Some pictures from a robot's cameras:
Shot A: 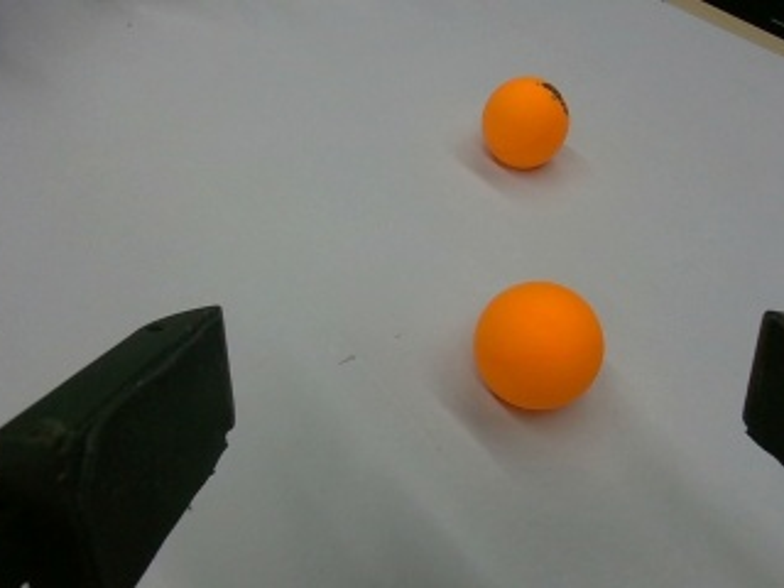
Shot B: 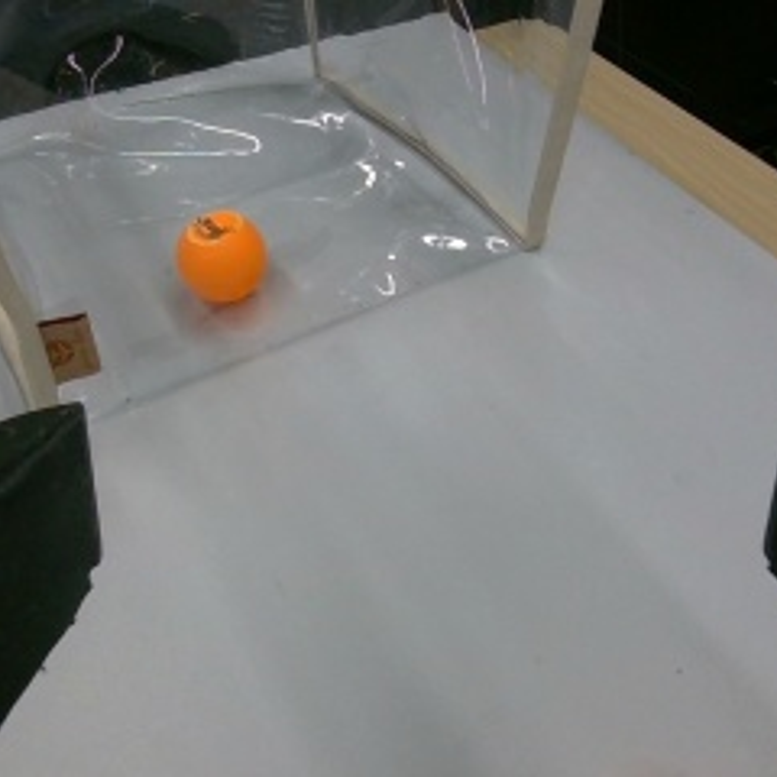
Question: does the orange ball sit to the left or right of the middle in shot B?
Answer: left

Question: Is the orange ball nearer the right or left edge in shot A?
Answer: right

